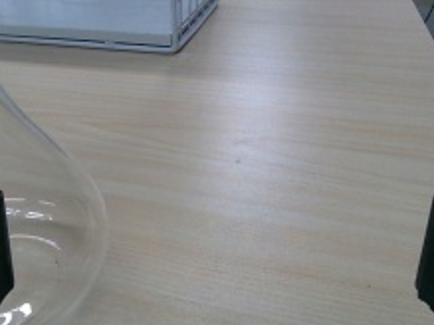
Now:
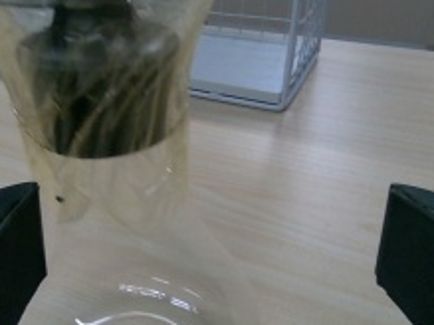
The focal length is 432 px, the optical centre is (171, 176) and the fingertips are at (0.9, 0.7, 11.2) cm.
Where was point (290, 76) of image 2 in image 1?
[181, 19]
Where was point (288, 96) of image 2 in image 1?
[181, 38]
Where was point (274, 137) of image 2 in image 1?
[165, 76]
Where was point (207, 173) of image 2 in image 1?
[93, 112]
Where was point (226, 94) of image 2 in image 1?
[118, 41]
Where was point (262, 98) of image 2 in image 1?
[153, 41]
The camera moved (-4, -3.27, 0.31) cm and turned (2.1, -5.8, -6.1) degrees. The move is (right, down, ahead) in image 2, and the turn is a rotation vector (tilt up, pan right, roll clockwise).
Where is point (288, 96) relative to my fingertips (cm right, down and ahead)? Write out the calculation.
Same point in image 1: (181, 38)
Lens distortion: small
Without the rotation = (181, 38) rotated by (-2.1, 5.8, 6.1) degrees = (238, 58)
Parallax in x = 238 - 288 = -50 px
Pixels from centre = 238 - 171 = 67 px
Depth = (focal length × move right - pixels from centre × move ahead) / parallax = (432 × (-4) - 67 × 0.31) / (-50) = (-1728 - 20.77) / (-50) = -1748.77 / (-50) = 35.0 cm
Right of the camera = (x - centre x) × depth / focal length = (288 - 171) × 35.0 / 432 = 9.5 cm
Down from the camera = (y - centre y) × depth / focal length = (96 - 176) × 35.0 / 432 = -6.5 cm
Offset = (right, down, depth) - fingertips = (9.5, -6.5, 35.0) - (0.9, 0.7, 11.2) = (8.6, -7.2, 23.8) cm
Between the fingers? no
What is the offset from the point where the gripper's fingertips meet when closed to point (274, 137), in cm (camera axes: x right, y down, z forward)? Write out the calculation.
Same point in image 1: (165, 76)
Lens distortion: small
Without the rotation = (165, 76) rotated by (-2.1, 5.8, 6.1) degrees = (218, 94)
Parallax in x = 218 - 274 = -56 px
Pixels from centre = 218 - 171 = 47 px
Depth = (focal length × move right - pixels from centre × move ahead) / parallax = (432 × (-4) - 47 × 0.31) / (-56) = (-1728 - 14.57) / (-56) = -1742.57 / (-56) = 31.1 cm
Right of the camera = (x - centre x) × depth / focal length = (274 - 171) × 31.1 / 432 = 7.4 cm
Down from the camera = (y - centre y) × depth / focal length = (137 - 176) × 31.1 / 432 = -2.8 cm
Offset = (right, down, depth) - fingertips = (7.4, -2.8, 31.1) - (0.9, 0.7, 11.2) = (6.5, -3.5, 19.9) cm
Between the fingers? no
